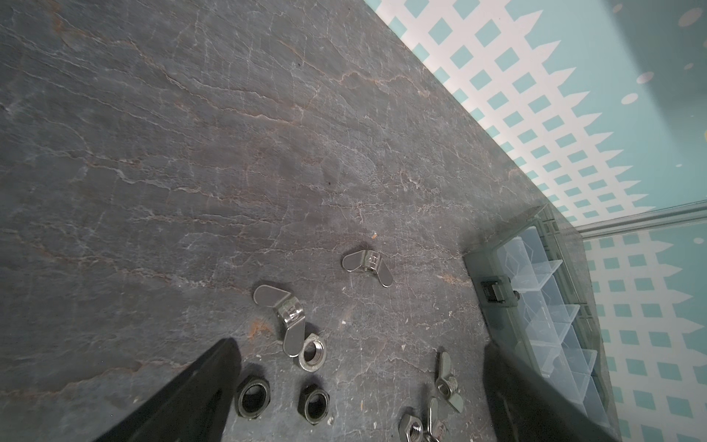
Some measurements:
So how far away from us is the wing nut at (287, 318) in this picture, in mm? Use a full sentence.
The camera sees the wing nut at (287, 318) at a depth of 184 millimetres.
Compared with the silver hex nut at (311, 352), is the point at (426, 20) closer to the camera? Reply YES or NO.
NO.
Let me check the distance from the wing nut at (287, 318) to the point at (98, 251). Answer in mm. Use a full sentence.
A string stretched from the wing nut at (287, 318) to the point at (98, 251) would measure 122 millimetres.
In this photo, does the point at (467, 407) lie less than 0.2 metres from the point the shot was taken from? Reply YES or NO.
NO.
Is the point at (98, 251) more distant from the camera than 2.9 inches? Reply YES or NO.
YES.
